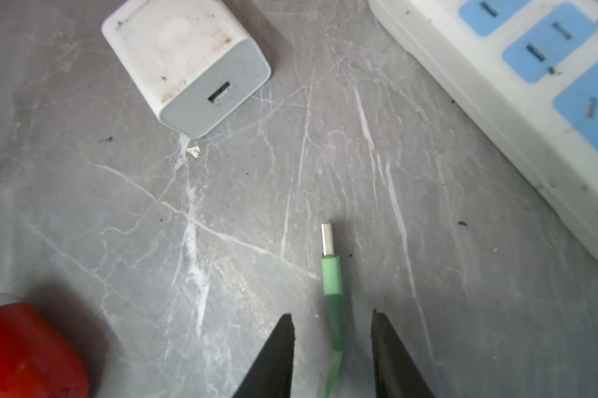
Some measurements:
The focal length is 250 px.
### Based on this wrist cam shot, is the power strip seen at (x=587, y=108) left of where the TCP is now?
No.

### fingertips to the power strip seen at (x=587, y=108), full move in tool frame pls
0.088 m to the right, 0.070 m up, 0.029 m forward.

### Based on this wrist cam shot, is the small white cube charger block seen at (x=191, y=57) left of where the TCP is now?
Yes.

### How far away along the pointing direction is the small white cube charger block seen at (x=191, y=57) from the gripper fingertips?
Approx. 0.057 m.

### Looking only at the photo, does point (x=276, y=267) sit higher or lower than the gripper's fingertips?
Higher.

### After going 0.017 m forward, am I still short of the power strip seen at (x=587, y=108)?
Yes.

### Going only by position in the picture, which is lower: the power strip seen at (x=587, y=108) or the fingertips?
The fingertips.

